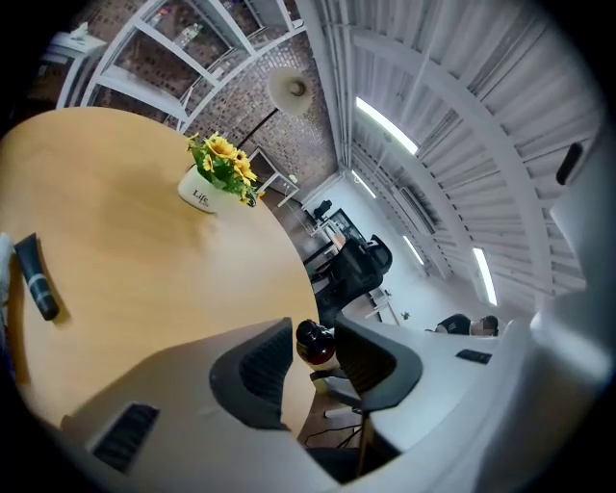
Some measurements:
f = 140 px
### Tell me: the spot at pixel <260, 370> or the spot at pixel <362, 195>, which is nearer the camera?
(a) the spot at pixel <362, 195> (b) the spot at pixel <260, 370>
(b) the spot at pixel <260, 370>

### Give the range difference of the spot at pixel <353, 222> relative to the spot at pixel <186, 314>.
(a) 4.79 metres (b) 10.47 metres (c) 2.19 metres
(a) 4.79 metres

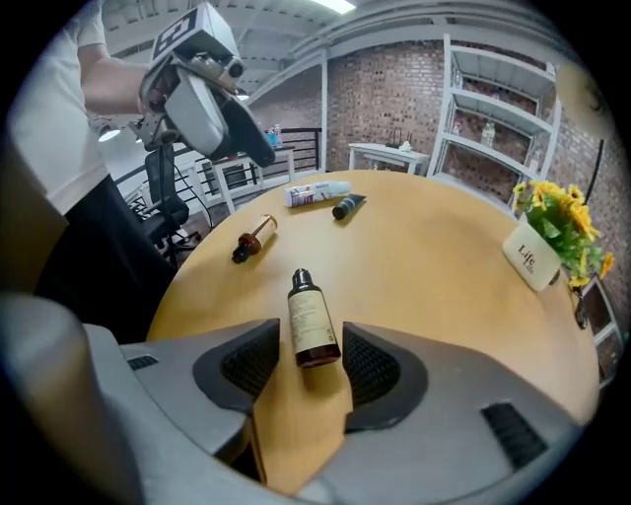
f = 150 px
### Tell me: the spot at pixel <340, 345> or the spot at pixel <257, 277>, which is nearer the camera?
(a) the spot at pixel <340, 345> (b) the spot at pixel <257, 277>
(a) the spot at pixel <340, 345>

### Give the range difference of the spot at pixel <346, 272> relative to the spot at pixel <290, 365>.
(a) 0.07 metres (b) 0.14 metres (c) 0.27 metres
(a) 0.07 metres

